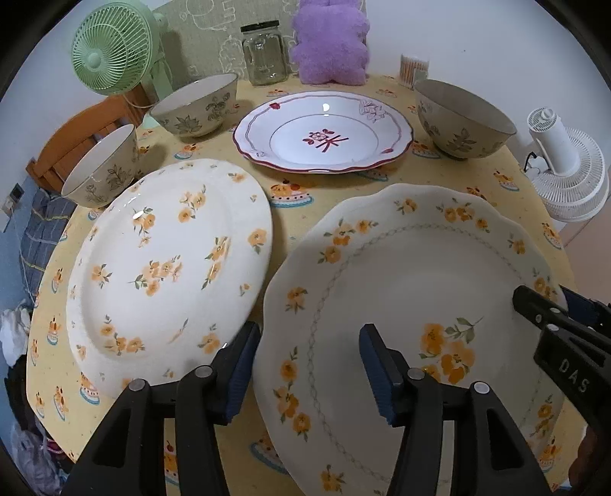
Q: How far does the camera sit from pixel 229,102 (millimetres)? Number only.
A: 224
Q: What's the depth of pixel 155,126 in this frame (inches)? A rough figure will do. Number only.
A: 13
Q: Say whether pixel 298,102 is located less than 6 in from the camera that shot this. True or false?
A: false
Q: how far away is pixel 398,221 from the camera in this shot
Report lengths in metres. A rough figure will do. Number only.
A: 0.14
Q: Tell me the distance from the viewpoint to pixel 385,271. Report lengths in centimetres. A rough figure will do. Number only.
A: 14
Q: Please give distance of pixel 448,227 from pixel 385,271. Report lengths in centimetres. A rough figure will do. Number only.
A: 6
